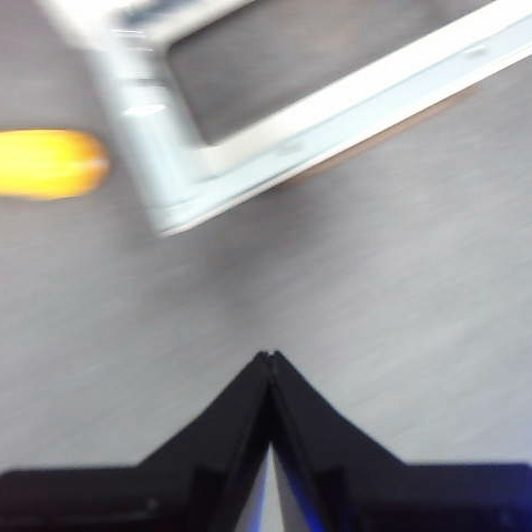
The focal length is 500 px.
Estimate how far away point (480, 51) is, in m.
0.314
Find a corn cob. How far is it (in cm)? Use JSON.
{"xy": [6, 164], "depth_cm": 33.0}
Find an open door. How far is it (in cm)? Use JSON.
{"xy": [239, 166], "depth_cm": 31.5}
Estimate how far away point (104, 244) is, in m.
0.353
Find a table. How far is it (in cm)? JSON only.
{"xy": [438, 255], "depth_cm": 32.8}
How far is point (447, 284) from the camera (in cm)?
32.3
